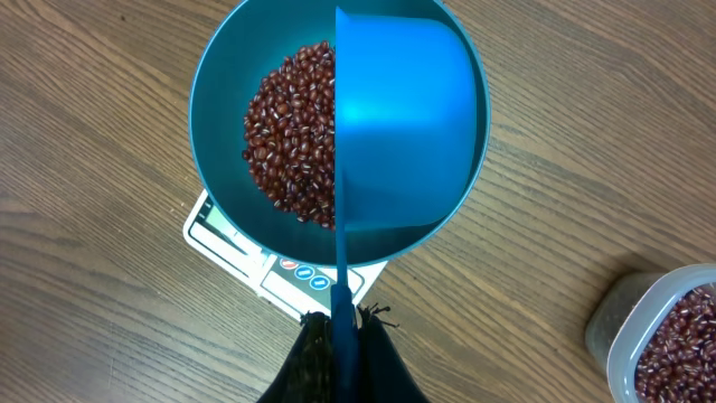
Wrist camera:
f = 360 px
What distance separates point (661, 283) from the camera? ~225mm.
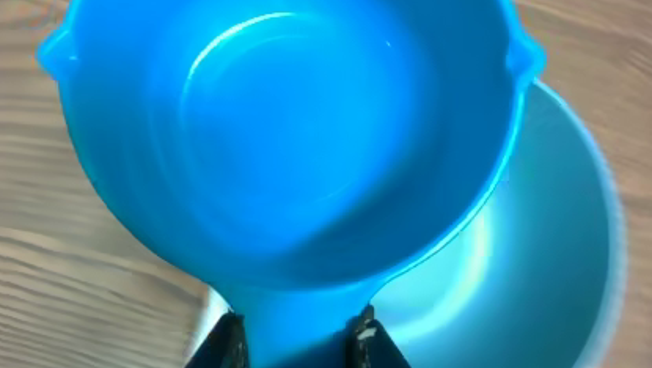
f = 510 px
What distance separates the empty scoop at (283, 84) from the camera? ~132mm.
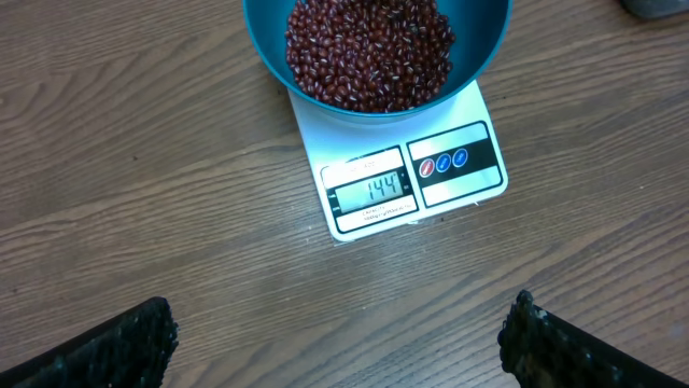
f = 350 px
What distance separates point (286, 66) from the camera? ~260mm.
